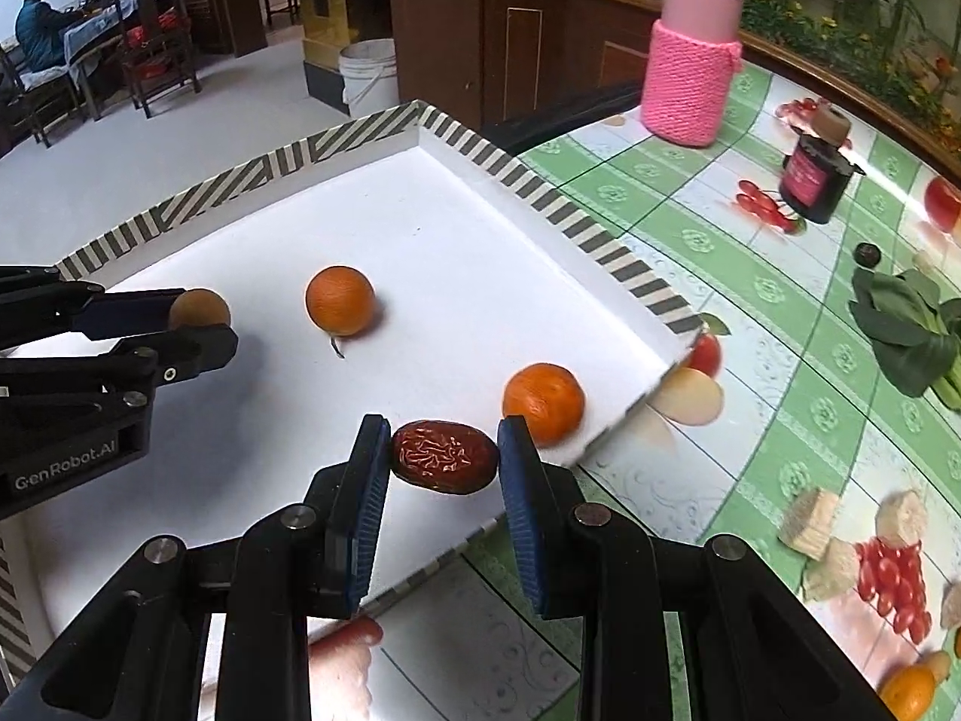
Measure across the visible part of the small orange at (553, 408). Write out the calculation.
Physical span: about 3.2 cm
Edge pixels: (516, 373), (576, 430)
Span in pixels = sqrt((576 - 516)^2 + (430 - 373)^2) = 83 px
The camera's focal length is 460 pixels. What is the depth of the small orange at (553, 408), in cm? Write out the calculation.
Distance from the camera = focal length * physical span / span in pixels = 460 * 3.2 / 83 = 17.7 cm
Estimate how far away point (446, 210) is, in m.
0.27
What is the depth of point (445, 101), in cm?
146.8
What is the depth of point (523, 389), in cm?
17.1
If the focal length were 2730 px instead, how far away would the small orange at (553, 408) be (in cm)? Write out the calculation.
Distance from the camera = focal length * physical span / span in pixels = 2730 * 3.2 / 83 = 105.3 cm
